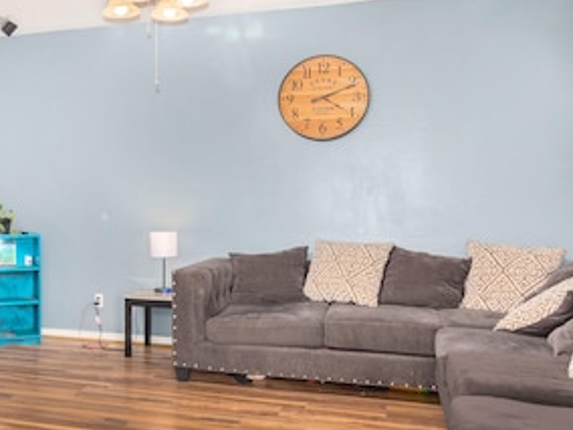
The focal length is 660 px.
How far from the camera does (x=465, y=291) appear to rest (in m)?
4.84

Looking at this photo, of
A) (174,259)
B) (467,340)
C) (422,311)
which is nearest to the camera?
(467,340)

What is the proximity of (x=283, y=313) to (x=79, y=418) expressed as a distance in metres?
1.54

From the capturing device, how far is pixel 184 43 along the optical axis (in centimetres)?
546

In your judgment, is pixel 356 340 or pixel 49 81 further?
pixel 49 81

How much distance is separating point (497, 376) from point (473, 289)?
187 centimetres

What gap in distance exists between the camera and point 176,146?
217 inches

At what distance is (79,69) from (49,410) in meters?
3.17

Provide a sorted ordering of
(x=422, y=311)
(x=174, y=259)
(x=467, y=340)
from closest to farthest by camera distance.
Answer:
(x=467, y=340) < (x=422, y=311) < (x=174, y=259)

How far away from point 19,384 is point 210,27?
3176 millimetres

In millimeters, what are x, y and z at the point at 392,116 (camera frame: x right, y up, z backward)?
(770, 755, -5277)

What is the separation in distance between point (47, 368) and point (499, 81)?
3878 millimetres

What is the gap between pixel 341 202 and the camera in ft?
17.5

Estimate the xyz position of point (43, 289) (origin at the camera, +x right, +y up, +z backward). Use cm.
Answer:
(-217, -68, -568)

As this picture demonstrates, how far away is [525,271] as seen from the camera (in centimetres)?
475

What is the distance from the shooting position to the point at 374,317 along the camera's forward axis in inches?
172

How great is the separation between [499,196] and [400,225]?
0.70 metres

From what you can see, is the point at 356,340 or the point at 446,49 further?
the point at 446,49

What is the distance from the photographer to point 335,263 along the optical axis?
16.4ft

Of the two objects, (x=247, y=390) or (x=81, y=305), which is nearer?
(x=247, y=390)

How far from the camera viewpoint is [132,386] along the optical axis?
4240 millimetres

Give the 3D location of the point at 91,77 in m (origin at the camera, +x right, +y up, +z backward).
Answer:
(-1.71, 1.21, -5.61)

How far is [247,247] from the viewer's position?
5.42 meters
